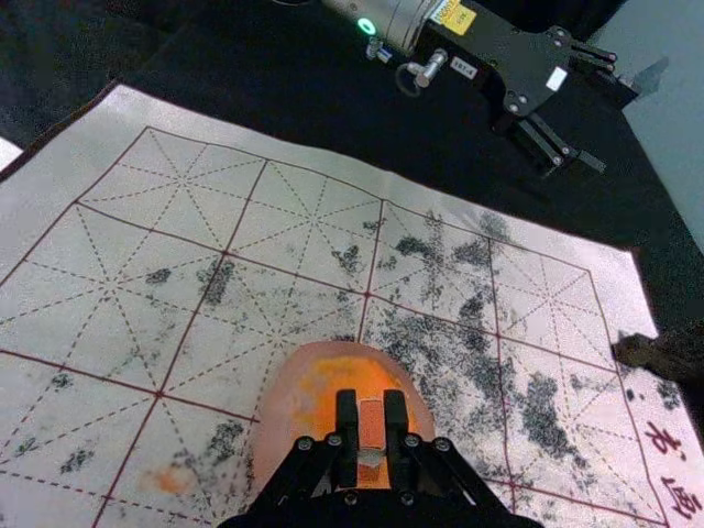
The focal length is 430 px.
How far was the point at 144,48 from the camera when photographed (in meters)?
0.74

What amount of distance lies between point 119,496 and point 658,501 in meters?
0.30

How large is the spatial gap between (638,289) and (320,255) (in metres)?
0.29

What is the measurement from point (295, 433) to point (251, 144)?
0.780 ft

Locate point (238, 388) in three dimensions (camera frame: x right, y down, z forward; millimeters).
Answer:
(-60, 67, 233)

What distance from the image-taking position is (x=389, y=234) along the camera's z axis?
33.6cm

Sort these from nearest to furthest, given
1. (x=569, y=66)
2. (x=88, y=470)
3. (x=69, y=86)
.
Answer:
(x=88, y=470) < (x=569, y=66) < (x=69, y=86)

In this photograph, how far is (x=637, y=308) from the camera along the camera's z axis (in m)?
0.37

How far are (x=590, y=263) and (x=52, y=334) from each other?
40.7 cm

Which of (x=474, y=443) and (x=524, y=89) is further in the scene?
(x=524, y=89)

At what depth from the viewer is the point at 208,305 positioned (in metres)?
0.26

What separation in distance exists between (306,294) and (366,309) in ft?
0.14

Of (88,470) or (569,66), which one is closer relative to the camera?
(88,470)

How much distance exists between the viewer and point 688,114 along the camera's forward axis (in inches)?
20.83

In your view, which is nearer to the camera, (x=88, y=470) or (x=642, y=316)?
(x=88, y=470)

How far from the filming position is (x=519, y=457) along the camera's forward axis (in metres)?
0.25

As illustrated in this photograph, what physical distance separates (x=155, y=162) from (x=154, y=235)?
2.83 inches

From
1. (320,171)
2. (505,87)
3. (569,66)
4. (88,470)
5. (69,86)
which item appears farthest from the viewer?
(69,86)

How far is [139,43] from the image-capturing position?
0.74 m

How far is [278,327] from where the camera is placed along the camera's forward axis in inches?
10.32

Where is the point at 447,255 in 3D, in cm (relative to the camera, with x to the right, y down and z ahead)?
(7.7, -0.7, 34.2)

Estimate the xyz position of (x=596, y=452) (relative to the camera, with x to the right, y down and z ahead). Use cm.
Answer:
(15.5, 11.8, 26.9)

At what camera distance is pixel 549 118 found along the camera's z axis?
1.821 ft
